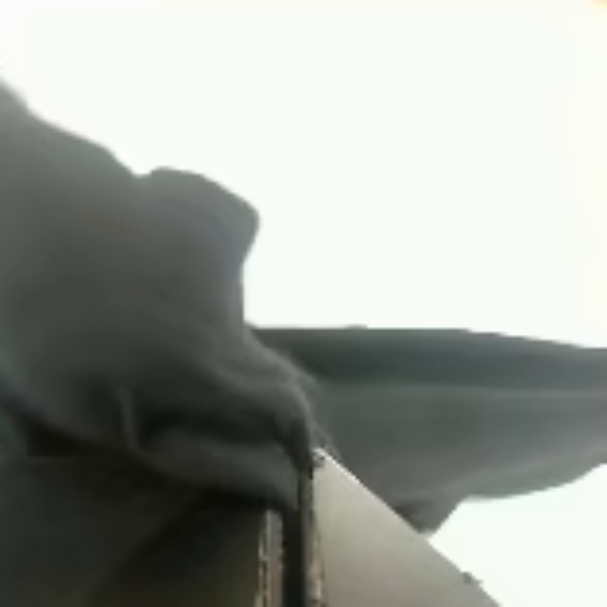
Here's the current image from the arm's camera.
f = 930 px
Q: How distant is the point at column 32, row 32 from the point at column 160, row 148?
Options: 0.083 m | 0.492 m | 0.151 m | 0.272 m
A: 0.083 m
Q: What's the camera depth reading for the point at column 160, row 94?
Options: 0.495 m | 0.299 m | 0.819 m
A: 0.495 m
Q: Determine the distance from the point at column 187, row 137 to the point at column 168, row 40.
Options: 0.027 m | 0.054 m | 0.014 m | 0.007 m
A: 0.054 m
